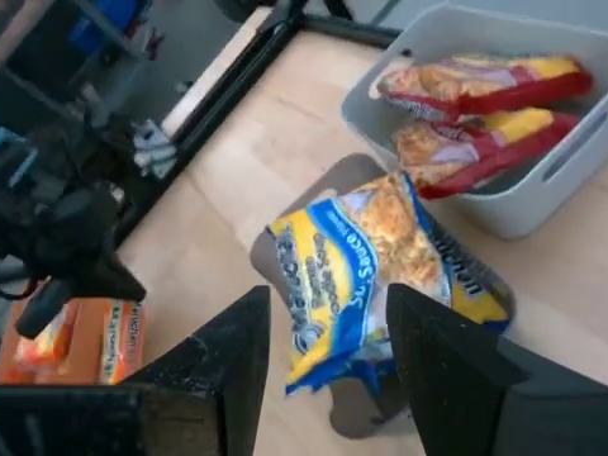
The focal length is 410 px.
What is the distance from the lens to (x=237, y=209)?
53.9 cm

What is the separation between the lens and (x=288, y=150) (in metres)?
0.536

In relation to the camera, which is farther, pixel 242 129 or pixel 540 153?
pixel 242 129

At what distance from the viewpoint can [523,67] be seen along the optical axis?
29.6 cm

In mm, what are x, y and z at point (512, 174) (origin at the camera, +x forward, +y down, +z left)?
(306, -40, -153)

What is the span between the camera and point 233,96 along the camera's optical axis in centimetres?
65.6

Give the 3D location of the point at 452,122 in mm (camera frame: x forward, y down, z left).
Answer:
(305, -78, -109)

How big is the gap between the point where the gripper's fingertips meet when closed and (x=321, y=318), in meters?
0.150

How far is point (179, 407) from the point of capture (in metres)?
0.042

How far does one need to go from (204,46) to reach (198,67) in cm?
23.2

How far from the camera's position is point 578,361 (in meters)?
0.270

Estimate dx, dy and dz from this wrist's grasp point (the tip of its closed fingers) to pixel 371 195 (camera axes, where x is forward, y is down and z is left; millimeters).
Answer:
(172, -41, -40)

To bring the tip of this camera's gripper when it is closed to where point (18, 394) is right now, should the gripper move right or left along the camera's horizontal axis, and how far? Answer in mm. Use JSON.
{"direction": "left", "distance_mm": 31}

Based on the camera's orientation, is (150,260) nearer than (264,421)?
No

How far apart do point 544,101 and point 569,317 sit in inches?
5.94

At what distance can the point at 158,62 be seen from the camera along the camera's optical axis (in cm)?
323.7

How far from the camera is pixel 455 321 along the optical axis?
82 mm

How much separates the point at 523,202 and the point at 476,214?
0.035 metres

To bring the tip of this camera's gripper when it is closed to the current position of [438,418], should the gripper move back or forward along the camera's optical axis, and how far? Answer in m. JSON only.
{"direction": "back", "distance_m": 0.031}

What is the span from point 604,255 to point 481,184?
94 millimetres

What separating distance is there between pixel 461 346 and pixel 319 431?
311 millimetres

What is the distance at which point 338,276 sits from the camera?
0.865 ft

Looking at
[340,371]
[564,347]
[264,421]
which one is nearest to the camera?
[340,371]

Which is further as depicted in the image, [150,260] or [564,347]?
[150,260]

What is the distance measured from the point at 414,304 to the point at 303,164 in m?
0.429

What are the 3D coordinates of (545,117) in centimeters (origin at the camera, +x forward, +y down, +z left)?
(28.0, -7.4, -16.2)

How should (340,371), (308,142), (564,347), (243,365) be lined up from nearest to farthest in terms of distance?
(243,365)
(340,371)
(564,347)
(308,142)
